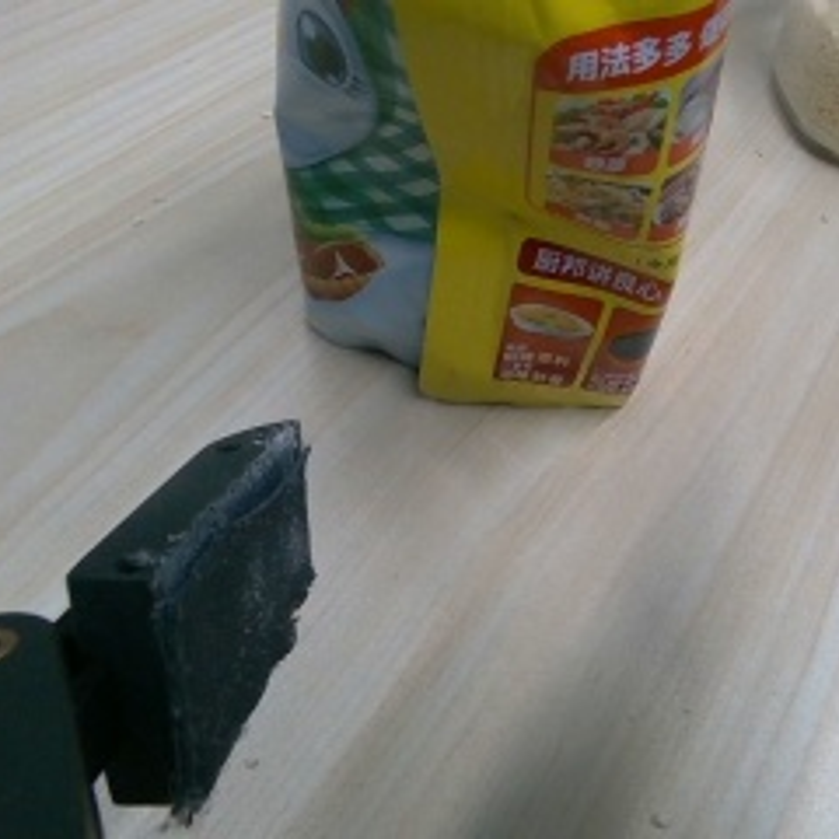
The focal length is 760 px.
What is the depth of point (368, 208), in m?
0.13
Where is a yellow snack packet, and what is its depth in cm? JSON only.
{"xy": [494, 124], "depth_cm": 10.2}
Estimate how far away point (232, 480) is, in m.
0.08
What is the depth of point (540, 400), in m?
0.16
